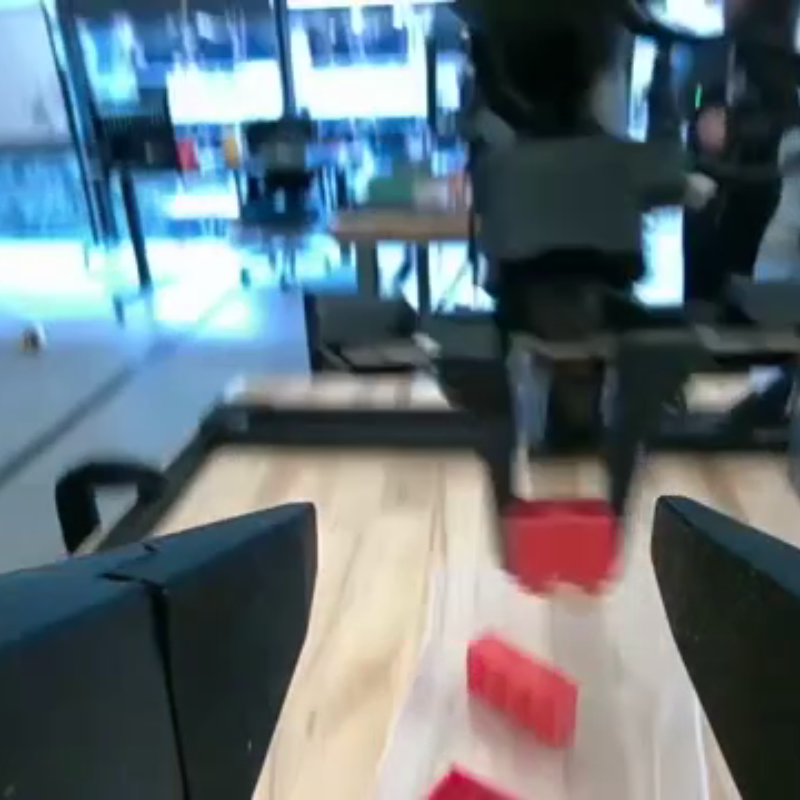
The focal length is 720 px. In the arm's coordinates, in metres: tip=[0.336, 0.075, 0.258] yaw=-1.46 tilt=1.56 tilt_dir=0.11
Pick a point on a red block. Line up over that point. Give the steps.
Red block: at (558, 545)
Spot straight below the gripper: below the picture
Error right in the picture: about 0.035 m
Error up in the picture: about 0.123 m
Picture right, in the arm's axes = (cos(yaw), sin(yaw)) = (cos(-1.46), sin(-1.46)) = (0.111, -0.994)
Picture up, in the arm's axes = (-sin(yaw), cos(yaw)) = (0.994, 0.111)
Move = error right * picture right + error up * picture up = 0.035 * (0.111, -0.994) + 0.123 * (0.994, 0.111) = (0.126, -0.021) m
Target = tip + move = (0.336, 0.075) + (0.126, -0.021) = (0.462, 0.054) m
Distance to move = sqrt(0.126^2 + (-0.021)^2) = 0.128 m
Lined up before the move (within 0.02 m)? 0.128 >= 0.02, so no
